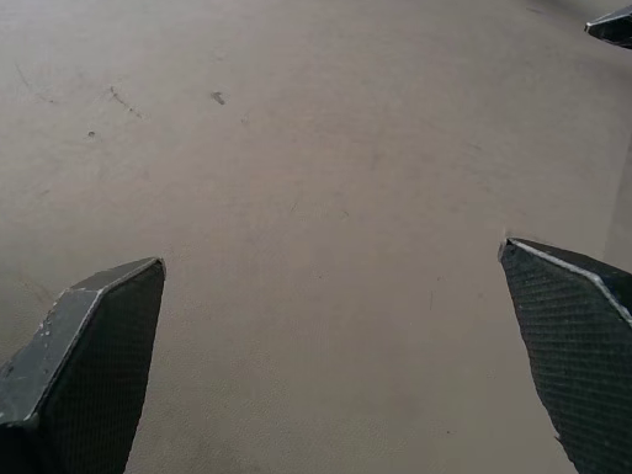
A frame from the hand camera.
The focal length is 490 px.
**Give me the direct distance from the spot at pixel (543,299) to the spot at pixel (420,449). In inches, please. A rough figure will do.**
2

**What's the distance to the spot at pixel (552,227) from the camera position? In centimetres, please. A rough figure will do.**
20

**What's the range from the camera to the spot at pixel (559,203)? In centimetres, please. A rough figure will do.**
21

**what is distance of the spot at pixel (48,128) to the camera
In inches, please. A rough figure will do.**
6

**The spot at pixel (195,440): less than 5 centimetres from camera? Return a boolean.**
false

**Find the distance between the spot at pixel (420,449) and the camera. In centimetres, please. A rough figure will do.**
12

